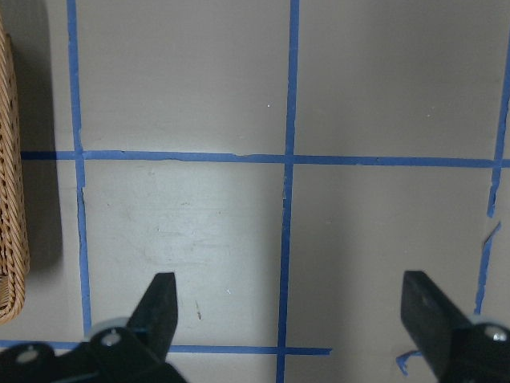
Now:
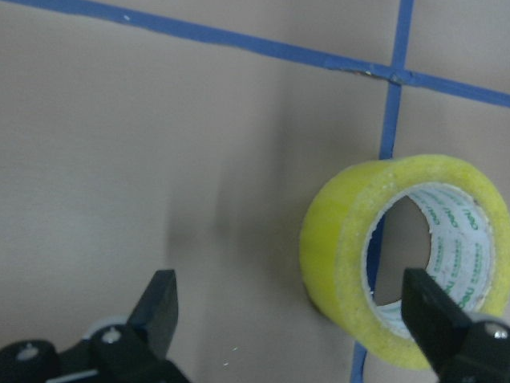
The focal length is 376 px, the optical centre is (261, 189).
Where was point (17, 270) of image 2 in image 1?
[328, 71]
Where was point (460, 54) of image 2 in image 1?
out of view
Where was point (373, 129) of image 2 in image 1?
out of view
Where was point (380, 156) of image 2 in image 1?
out of view
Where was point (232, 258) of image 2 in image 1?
[429, 60]
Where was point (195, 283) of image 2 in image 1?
[410, 75]
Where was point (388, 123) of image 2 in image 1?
out of view
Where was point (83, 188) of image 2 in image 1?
[354, 28]
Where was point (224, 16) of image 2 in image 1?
out of view
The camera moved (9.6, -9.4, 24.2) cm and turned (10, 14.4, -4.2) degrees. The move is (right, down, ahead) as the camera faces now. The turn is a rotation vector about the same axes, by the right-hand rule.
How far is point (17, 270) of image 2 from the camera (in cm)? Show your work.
Match in image 1: (328, 71)
Lens distortion: small
Without the rotation = (328, 71) rotated by (-10, -14.4, 4.2) degrees = (238, 143)
Parallax in x = 238 − 17 = 221 px
Pixels from centre = 238 − 261 = -23 px
Depth = (focal length × move right − pixels from centre × move ahead) ÷ parallax = (376 × 9.6 − (-23) × 24.2) ÷ 221 = (3609.6 − (-556.6)) ÷ 221 = 4166.2 ÷ 221 = 18.9 cm
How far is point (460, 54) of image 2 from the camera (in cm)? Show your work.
Match in image 1: out of view, so can't triangulate
Depth ≈ 25.4 cm
